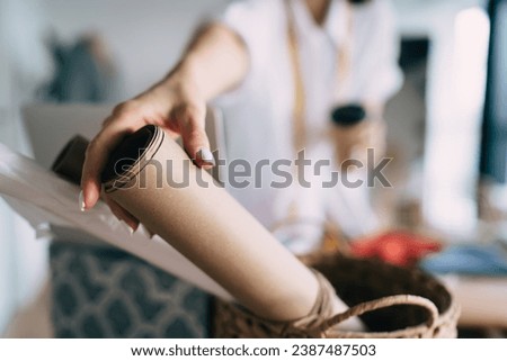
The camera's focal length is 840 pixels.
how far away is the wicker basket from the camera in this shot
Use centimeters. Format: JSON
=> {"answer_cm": 129.9}
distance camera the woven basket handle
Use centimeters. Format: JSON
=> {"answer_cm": 99.5}
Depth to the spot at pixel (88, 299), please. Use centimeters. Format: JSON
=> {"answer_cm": 135.1}
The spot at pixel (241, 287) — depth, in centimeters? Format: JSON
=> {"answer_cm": 103.1}
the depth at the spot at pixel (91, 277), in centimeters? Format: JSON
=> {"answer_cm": 134.3}
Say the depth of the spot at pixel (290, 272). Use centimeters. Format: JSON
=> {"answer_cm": 104.4}
